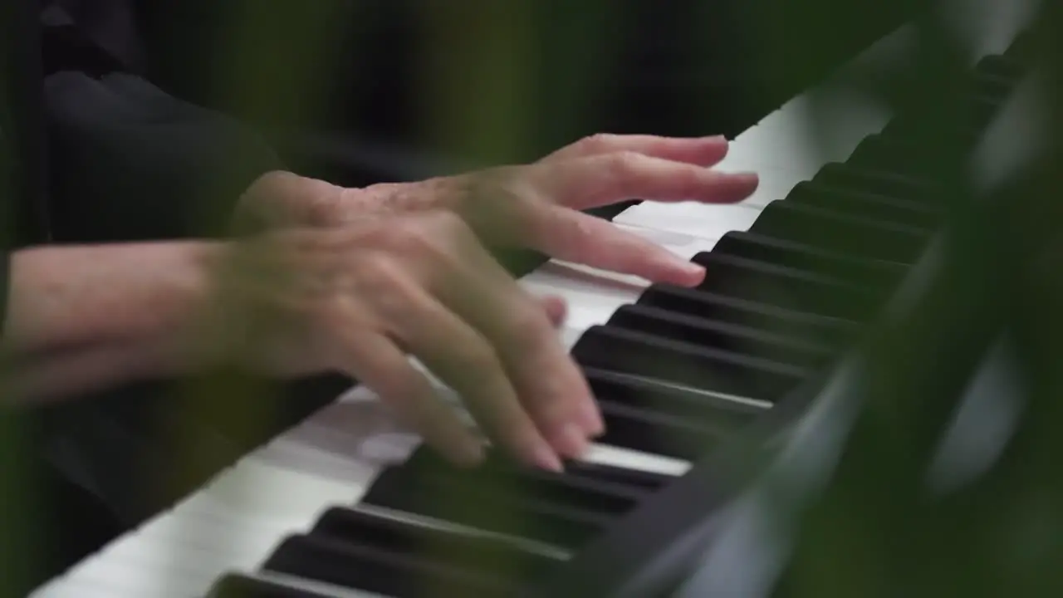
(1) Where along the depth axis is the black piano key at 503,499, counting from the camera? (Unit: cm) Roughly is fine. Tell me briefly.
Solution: 64 cm.
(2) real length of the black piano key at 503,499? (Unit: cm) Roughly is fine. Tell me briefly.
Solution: Approximately 8 cm.
